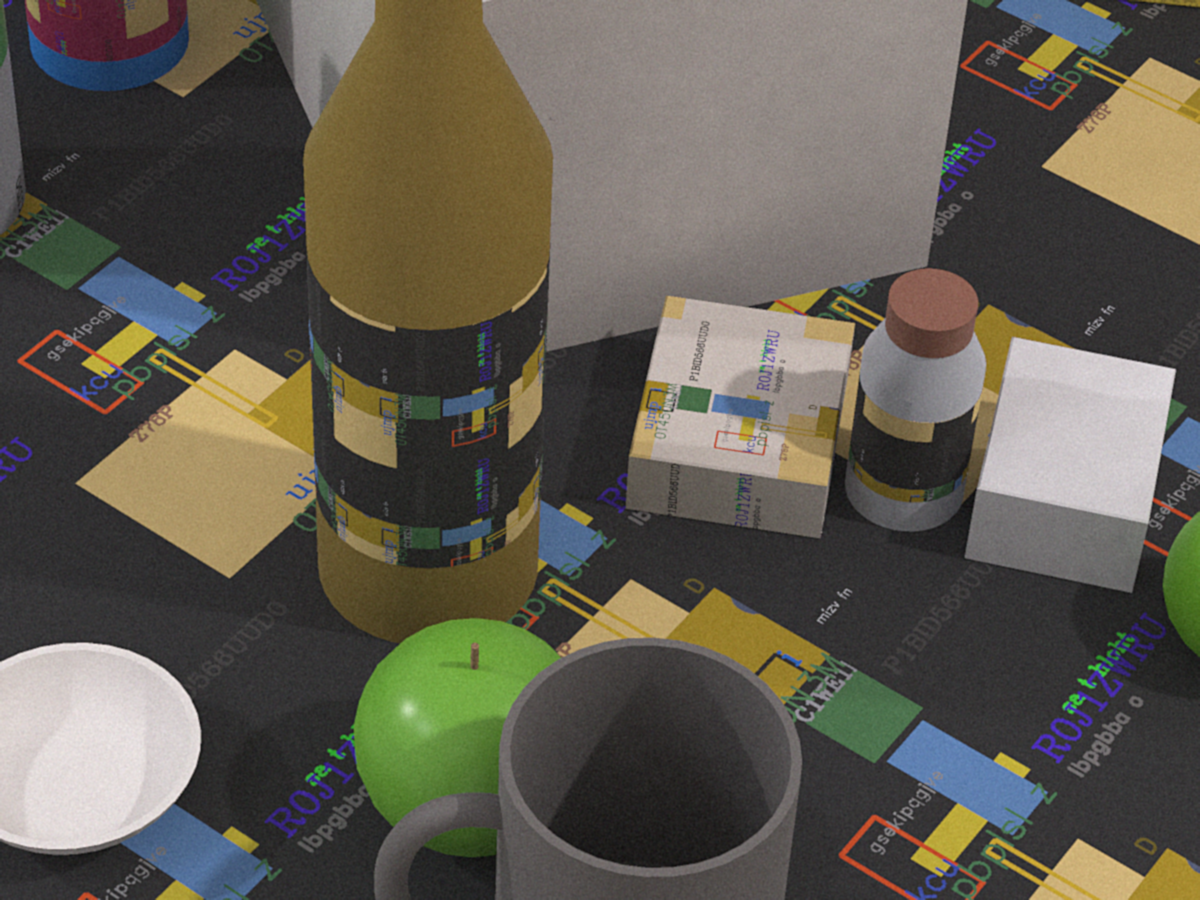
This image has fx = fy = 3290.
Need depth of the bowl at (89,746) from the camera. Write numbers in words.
One hundred seven centimetres.
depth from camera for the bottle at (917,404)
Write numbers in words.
One hundred eleven centimetres.
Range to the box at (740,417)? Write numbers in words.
One hundred fifteen centimetres.
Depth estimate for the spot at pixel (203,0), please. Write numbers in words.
One hundred thirty-four centimetres.
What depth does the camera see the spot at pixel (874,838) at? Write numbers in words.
One hundred six centimetres.
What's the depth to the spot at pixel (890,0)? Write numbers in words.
One hundred fourteen centimetres.
